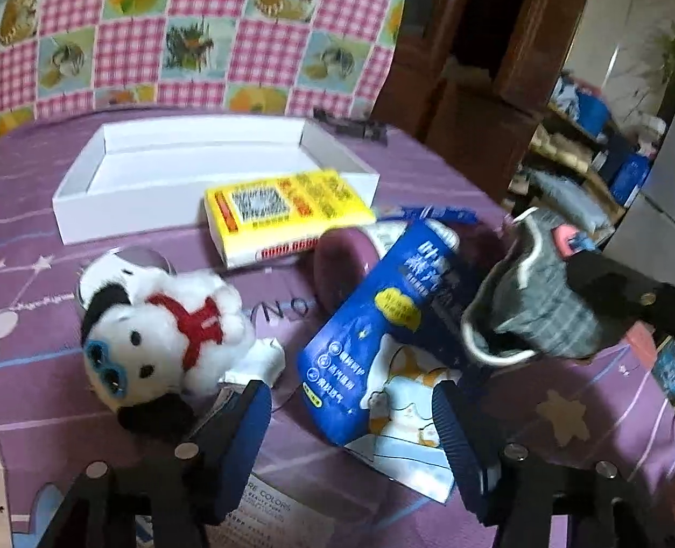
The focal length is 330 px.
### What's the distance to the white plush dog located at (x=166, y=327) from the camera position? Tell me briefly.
It's about 11.9 centimeters away.

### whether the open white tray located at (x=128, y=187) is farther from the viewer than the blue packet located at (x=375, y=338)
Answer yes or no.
yes

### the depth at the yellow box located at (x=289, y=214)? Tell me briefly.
20.0 centimeters, roughly.

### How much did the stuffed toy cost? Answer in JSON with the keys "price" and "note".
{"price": null, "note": "The photo doesn't show what the toy cost, so I can't tell."}

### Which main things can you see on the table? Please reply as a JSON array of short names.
["plush dog", "white open box", "yellow box", "blue packet"]

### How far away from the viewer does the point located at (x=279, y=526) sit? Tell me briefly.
Depth: 9.7 centimeters.

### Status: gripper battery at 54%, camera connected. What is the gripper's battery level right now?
The gripper's battery is at 54%.

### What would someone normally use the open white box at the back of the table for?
It is normally used for holding or storing things.

